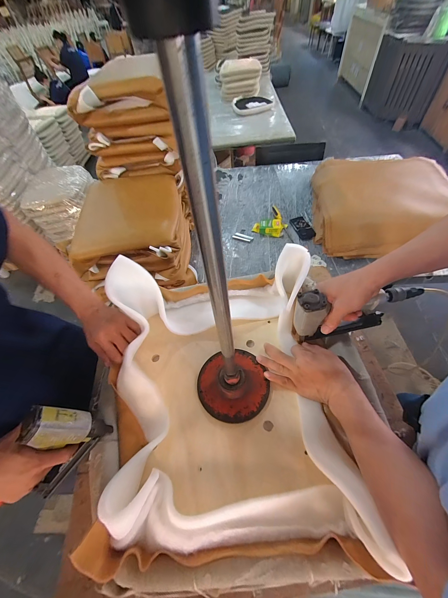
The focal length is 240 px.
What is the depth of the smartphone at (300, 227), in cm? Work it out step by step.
Opposite edges: (294, 217), (310, 240)
Physical size across the line of sight ≈ 14.6 cm
Size in the image = √((310 − 294)² + (240 − 217)²) = 28 px
Distance = focal length × physical size ÷ size in the image = 240 × 14.6 ÷ 28 = 125.1 cm
